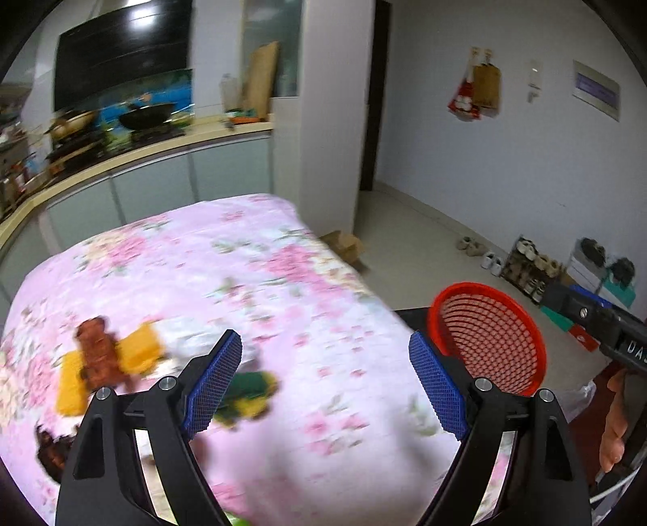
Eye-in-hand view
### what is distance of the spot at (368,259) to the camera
1.51 metres, roughly.

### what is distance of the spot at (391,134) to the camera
2.04 metres, roughly.

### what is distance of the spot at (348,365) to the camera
0.22 metres, roughly.

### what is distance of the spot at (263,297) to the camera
0.28 metres, roughly.

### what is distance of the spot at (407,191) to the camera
2.19 metres, roughly.

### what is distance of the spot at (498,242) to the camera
1.59 metres, roughly.

